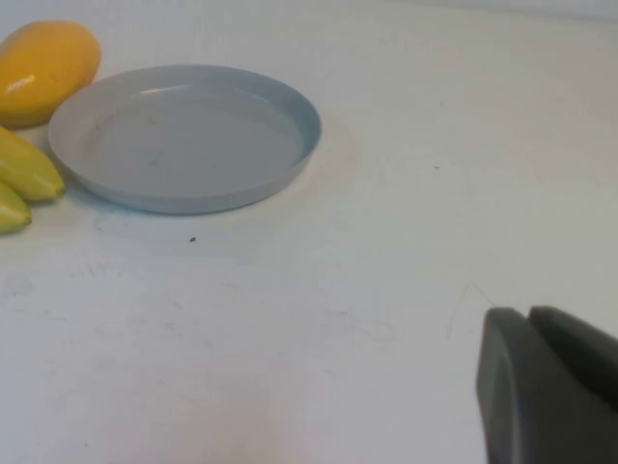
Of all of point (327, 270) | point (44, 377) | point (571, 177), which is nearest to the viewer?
point (44, 377)

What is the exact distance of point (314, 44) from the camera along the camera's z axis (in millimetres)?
619

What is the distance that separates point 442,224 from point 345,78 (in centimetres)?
22.5

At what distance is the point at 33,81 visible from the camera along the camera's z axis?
0.437 m

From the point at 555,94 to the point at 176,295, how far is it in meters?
0.432

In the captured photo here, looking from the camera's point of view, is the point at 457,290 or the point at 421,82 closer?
the point at 457,290

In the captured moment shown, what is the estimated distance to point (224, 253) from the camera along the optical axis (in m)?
0.361

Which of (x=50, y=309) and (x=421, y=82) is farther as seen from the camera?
(x=421, y=82)

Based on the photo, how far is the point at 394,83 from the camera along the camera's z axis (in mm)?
561

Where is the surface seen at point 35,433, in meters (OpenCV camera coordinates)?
(-0.120, 0.088, 0.264)

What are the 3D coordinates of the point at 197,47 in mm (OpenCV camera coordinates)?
(-104, -193, 591)

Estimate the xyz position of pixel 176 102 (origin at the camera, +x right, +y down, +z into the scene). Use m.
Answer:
(-0.106, -0.115, 0.494)

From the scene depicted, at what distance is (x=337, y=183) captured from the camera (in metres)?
0.427

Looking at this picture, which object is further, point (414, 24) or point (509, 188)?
point (414, 24)

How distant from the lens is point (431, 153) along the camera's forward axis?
469 mm

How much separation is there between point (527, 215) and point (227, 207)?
0.211 meters

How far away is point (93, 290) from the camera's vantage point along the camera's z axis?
0.332m

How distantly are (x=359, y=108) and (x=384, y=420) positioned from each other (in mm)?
312

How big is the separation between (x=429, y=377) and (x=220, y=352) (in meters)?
0.109

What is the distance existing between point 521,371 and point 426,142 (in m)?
0.409

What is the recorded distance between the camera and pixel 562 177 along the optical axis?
455 millimetres

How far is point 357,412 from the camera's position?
28.3 centimetres

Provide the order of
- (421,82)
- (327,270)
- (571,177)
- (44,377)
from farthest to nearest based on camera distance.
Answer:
(421,82) → (571,177) → (327,270) → (44,377)
